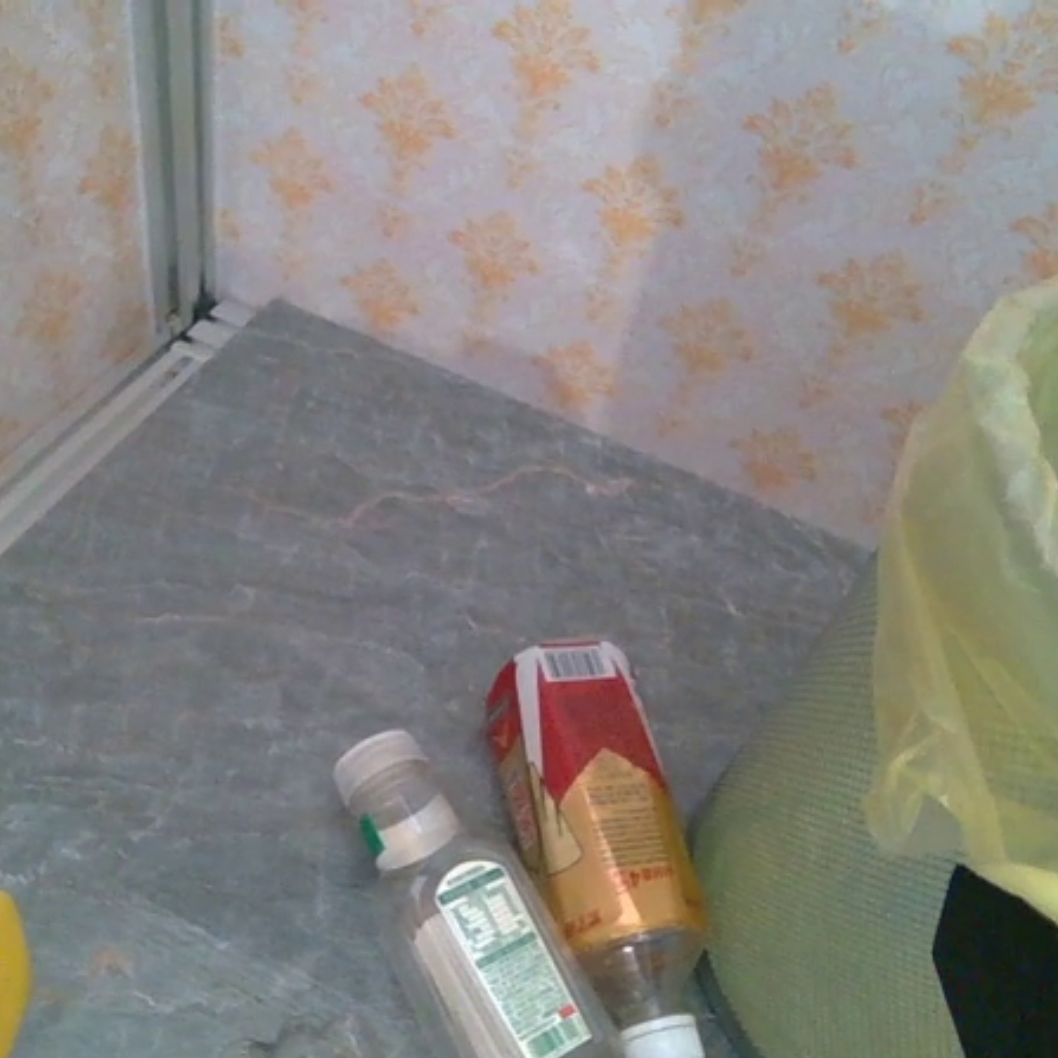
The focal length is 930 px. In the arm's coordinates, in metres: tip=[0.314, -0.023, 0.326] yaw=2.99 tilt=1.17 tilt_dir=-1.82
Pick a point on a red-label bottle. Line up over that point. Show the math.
Red-label bottle: at (585, 794)
Going straight down, the gripper lands: below the image
Offset right in the image: about 0.103 m
Offset up in the image: about 0.150 m
Image right, in the arm's axes = (cos(yaw), sin(yaw)) = (cos(2.99), sin(2.99)) = (-0.989, 0.151)
Image up, in the arm's axes = (-sin(yaw), cos(yaw)) = (-0.151, -0.989)
Move = offset right * image right + offset up * image up = 0.103 * (-0.989, 0.151) + 0.150 * (-0.151, -0.989) = (-0.125, -0.133) m
Goal = tip + move = (0.314, -0.023) + (-0.125, -0.133) = (0.189, -0.156) m
Length of the move = sqrt((-0.125)^2 + (-0.133)^2) = 0.183 m
Lined up before the move (within 0.02 m)? 0.183 >= 0.02, so no
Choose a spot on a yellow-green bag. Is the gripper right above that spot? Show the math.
Yellow-green bag: at (1047, 595)
Going straight down, the gripper lands: below the image
Offset right in the image: about 0.138 m
Offset up in the image: about 0.096 m
Image right, in the arm's axes = (cos(yaw), sin(yaw)) = (cos(2.99), sin(2.99)) = (-0.989, 0.151)
Image up, in the arm's axes = (-sin(yaw), cos(yaw)) = (-0.151, -0.989)
Move = offset right * image right + offset up * image up = 0.138 * (-0.989, 0.151) + 0.096 * (-0.151, -0.989) = (-0.151, -0.074) m
Goal = tip + move = (0.314, -0.023) + (-0.151, -0.074) = (0.163, -0.097) m
Length of the move = sqrt((-0.151)^2 + (-0.074)^2) = 0.168 m
Lined up (within 0.02 m)? 0.168 >= 0.02, so no
